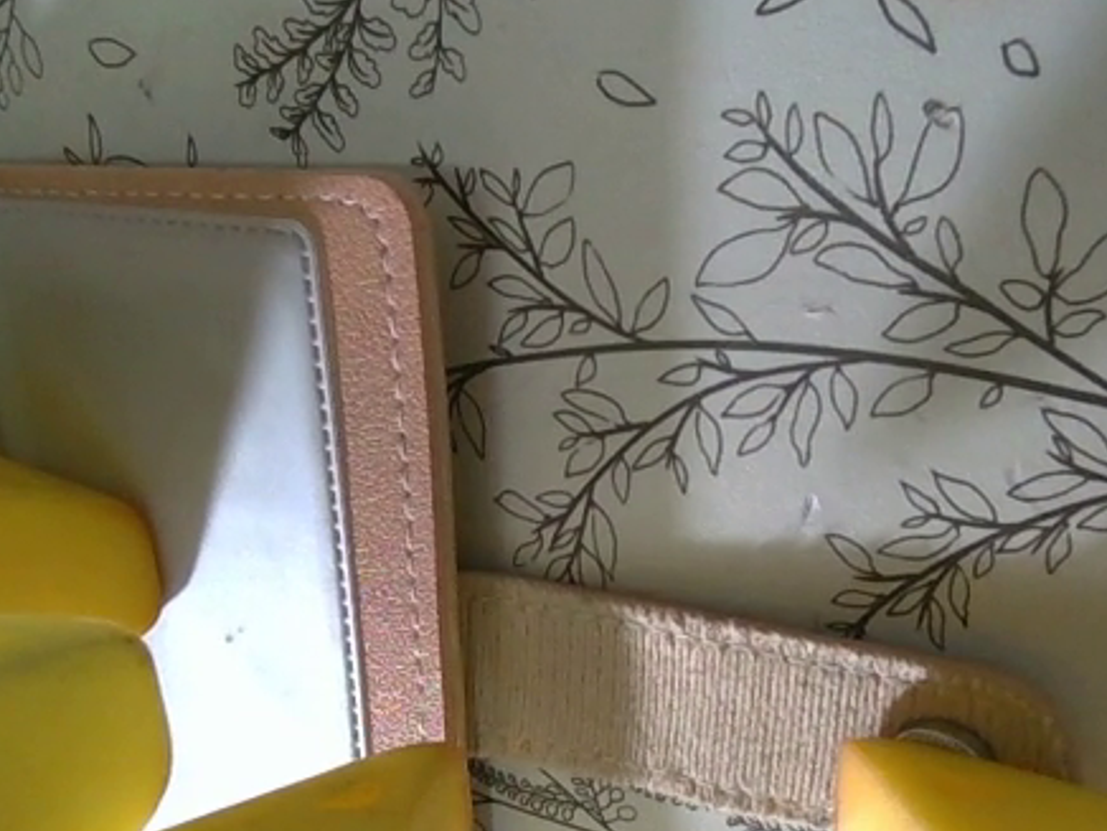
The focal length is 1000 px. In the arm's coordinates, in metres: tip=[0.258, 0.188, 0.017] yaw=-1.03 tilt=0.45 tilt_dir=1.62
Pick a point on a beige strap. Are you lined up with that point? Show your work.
Beige strap: at (671, 692)
Going straight down, the gripper lands at: (694, 746)
Error right in the image ≈ -0.003 m
Error up in the image ≈ 0.005 m
Image right, in the arm's axes = (cos(yaw), sin(yaw)) = (cos(-1.03), sin(-1.03)) = (0.515, -0.857)
Image up, in the arm's axes = (-sin(yaw), cos(yaw)) = (0.857, 0.515)
Move = error right × image right + error up × image up = -0.003 × (0.515, -0.857) + 0.005 × (0.857, 0.515) = (0.003, 0.005) m
Goal = tip + move = (0.258, 0.188) + (0.003, 0.005) = (0.261, 0.193) m
Length of the move = √(0.003² + 0.005²) = 0.006 m
Lined up (within 0.02 m)? 0.006 < 0.02, so yes
